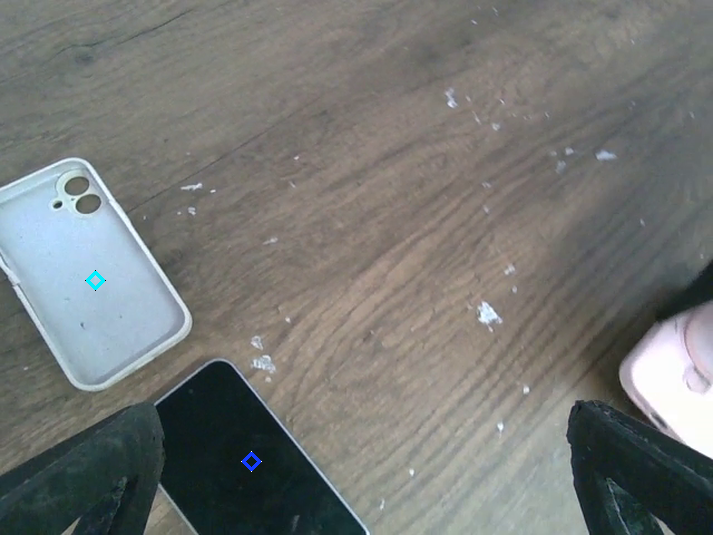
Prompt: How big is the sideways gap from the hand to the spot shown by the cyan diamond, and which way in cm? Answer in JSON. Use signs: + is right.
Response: {"right_cm": -17.2}

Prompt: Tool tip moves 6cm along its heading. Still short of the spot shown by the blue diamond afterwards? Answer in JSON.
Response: {"answer": true}

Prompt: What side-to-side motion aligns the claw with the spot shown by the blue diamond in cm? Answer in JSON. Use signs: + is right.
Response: {"right_cm": -6.5}

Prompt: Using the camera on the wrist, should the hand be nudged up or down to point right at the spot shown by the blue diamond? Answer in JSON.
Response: {"answer": "down"}

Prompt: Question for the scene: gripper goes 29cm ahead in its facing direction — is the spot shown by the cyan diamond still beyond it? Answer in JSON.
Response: {"answer": false}

